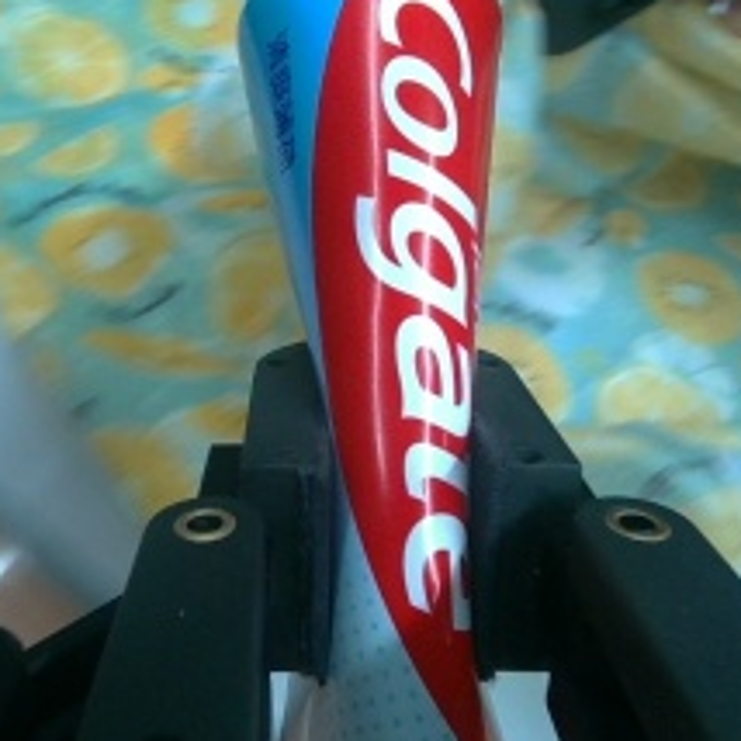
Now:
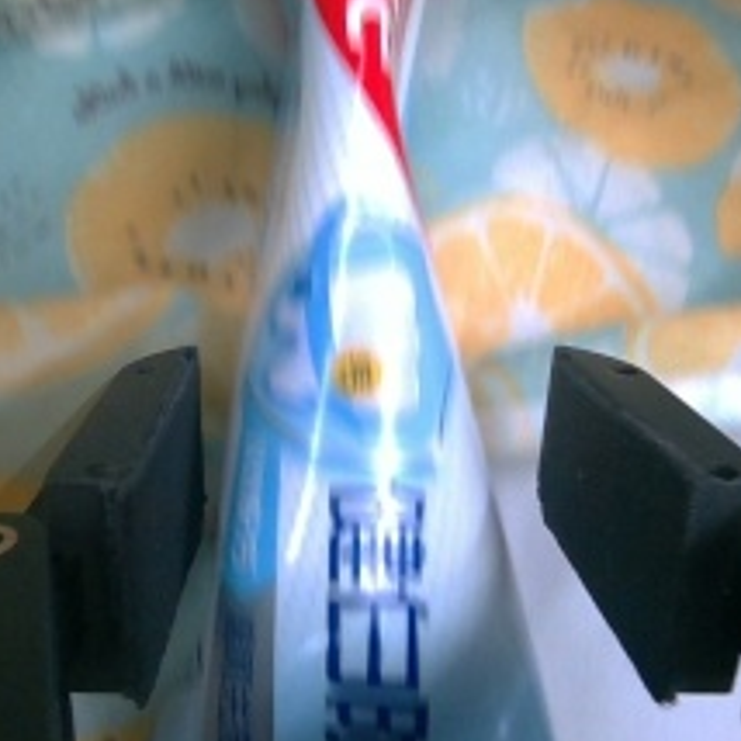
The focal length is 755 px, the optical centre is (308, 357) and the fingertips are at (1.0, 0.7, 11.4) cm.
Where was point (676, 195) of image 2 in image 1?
[722, 357]
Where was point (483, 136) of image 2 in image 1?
[620, 332]
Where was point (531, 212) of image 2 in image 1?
[650, 370]
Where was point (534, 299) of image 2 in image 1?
[660, 413]
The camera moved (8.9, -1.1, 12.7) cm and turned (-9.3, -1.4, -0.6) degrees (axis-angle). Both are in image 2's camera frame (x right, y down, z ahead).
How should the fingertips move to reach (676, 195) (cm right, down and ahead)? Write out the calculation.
Match in image 1: (722, 357)
Lens distortion: small
Without the rotation = (722, 357) rotated by (9.3, 1.4, 0.6) degrees = (753, 237)
Parallax in x = 753 − 676 = 77 px
Pixels from centre = 753 − 308 = 445 px
Depth = (focal length × move right − pixels from centre × move ahead) / parallax = (755 × 8.9 − 445 × 12.7) / 77 = (6719.5 − 5651.5) / 77 = 1068 / 77 = 13.9 cm
Right of the camera = (x − centre x) × depth / focal length = (676 − 308) × 13.9 / 755 = 6.8 cm
Down from the camera = (y − centre y) × depth / focal length = (195 − 357) × 13.9 / 755 = -3.0 cm
Offset = (right, down, depth) − fingertips = (6.8, -3.0, 13.9) − (1.0, 0.7, 11.4) = (5.8, -3.7, 2.5) cm
Is that point where the fingertips would close? no
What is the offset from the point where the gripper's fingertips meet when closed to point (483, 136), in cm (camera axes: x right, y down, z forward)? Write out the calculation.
Match in image 1: (620, 332)
Lens distortion: small
Without the rotation = (620, 332) rotated by (9.3, 1.4, 0.6) degrees = (649, 210)
Parallax in x = 649 − 483 = 166 px
Pixels from centre = 649 − 308 = 341 px
Depth = (focal length × move right − pixels from centre × move ahead) / parallax = (755 × 8.9 − 341 × 12.7) / 166 = (6719.5 − 4330.7) / 166 = 2388.8 / 166 = 14.4 cm
Right of the camera = (x − centre x) × depth / focal length = (483 − 308) × 14.4 / 755 = 3.3 cm
Down from the camera = (y − centre y) × depth / focal length = (136 − 357) × 14.4 / 755 = -4.2 cm
Offset = (right, down, depth) − fingertips = (3.3, -4.2, 14.4) − (1.0, 0.7, 11.4) = (2.3, -4.9, 3.0) cm
Is that point where the fingertips would close? no
